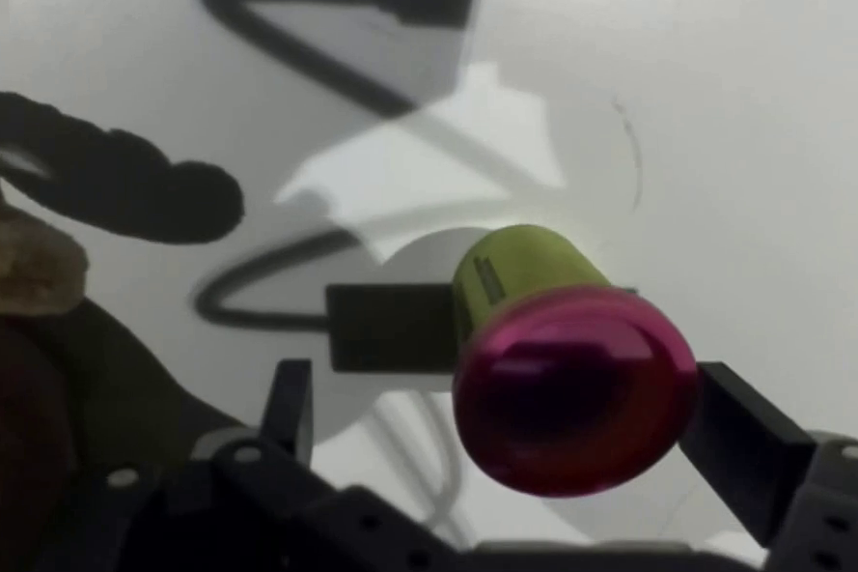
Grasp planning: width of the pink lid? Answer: 50 mm.
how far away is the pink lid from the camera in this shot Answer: 149 mm.
